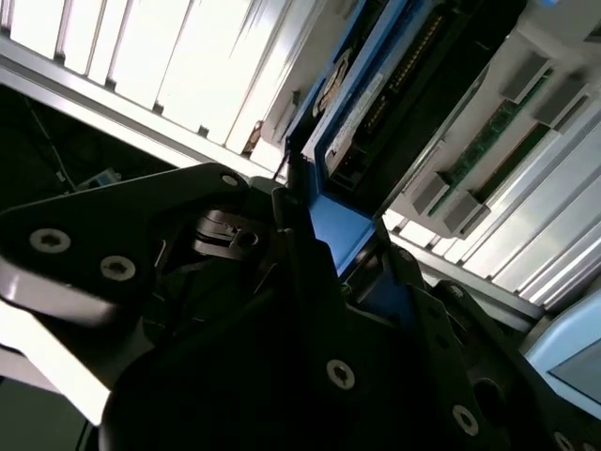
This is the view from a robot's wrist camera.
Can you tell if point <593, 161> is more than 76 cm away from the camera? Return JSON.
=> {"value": false}
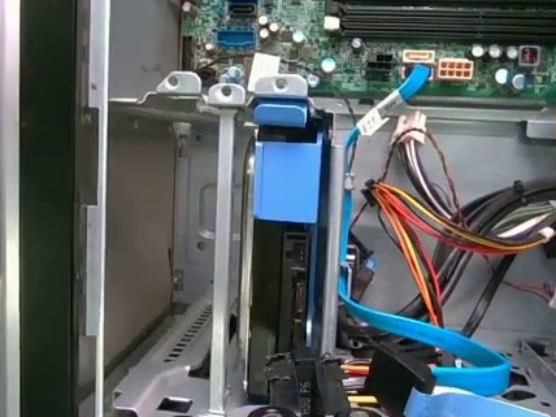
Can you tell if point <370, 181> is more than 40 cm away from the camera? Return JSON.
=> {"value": false}
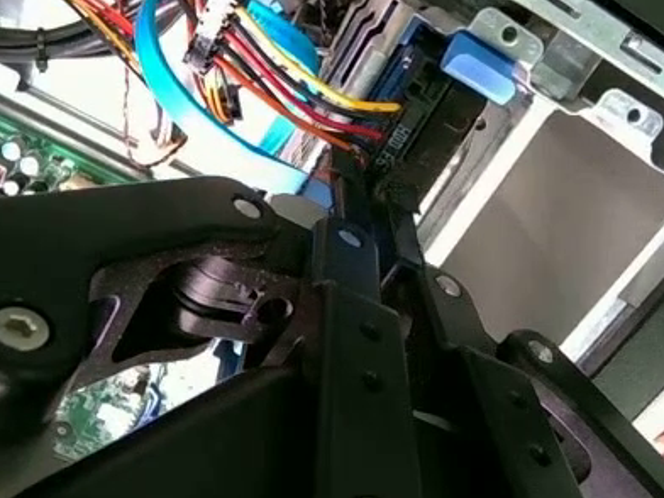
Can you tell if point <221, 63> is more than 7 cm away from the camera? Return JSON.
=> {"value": true}
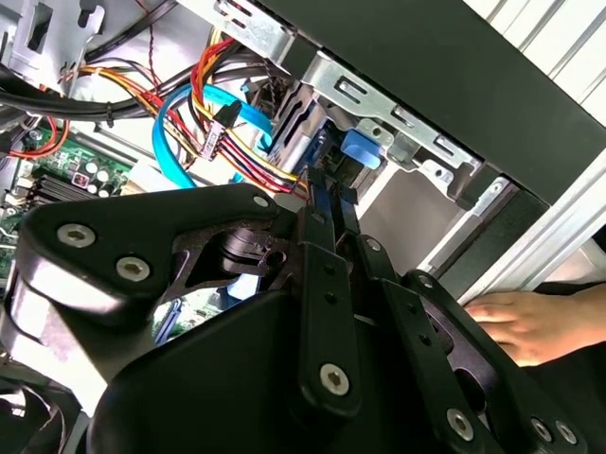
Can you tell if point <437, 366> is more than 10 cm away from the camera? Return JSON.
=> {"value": false}
